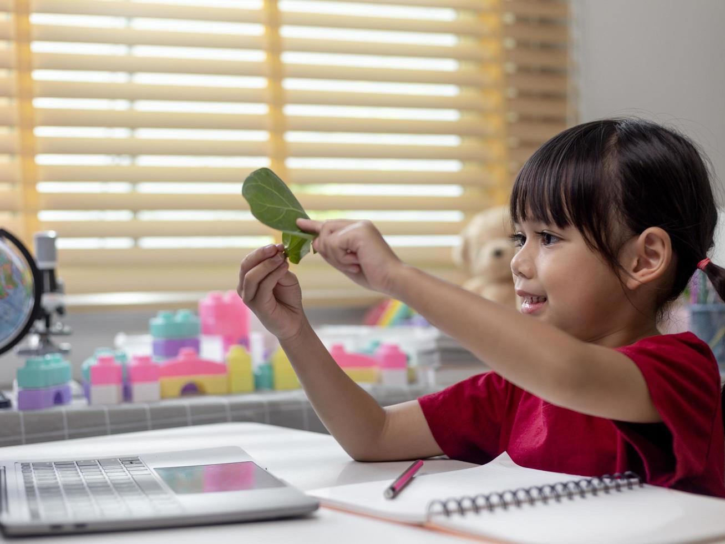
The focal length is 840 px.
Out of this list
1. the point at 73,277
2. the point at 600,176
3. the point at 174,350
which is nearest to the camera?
the point at 600,176

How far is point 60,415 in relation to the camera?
123cm

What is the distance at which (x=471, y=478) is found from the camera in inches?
26.4

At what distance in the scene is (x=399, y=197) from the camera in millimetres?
2098

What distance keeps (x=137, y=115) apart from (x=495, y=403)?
4.10ft

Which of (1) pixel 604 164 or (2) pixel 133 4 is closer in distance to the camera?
(1) pixel 604 164

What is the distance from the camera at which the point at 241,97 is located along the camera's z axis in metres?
1.95

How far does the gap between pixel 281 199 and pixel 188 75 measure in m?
1.32

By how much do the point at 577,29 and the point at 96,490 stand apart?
77.6 inches

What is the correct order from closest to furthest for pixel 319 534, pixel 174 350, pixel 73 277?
pixel 319 534 → pixel 174 350 → pixel 73 277

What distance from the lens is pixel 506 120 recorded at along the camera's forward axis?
2187 mm

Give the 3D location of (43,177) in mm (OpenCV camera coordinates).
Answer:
(-684, -202, 1798)

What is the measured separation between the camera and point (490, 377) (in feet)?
3.09

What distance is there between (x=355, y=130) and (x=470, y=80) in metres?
0.35

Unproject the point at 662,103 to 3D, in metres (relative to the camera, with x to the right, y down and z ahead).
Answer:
(0.83, -0.46, 2.31)

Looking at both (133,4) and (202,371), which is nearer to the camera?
(202,371)

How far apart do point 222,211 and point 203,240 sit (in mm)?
84

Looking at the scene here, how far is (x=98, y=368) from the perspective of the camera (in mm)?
1300

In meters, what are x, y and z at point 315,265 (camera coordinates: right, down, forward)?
(-0.11, -0.02, 2.04)

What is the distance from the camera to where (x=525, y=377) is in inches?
25.5

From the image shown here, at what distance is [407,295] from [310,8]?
1.55 metres

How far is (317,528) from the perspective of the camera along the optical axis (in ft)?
1.78

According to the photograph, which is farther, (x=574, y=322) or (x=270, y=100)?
(x=270, y=100)
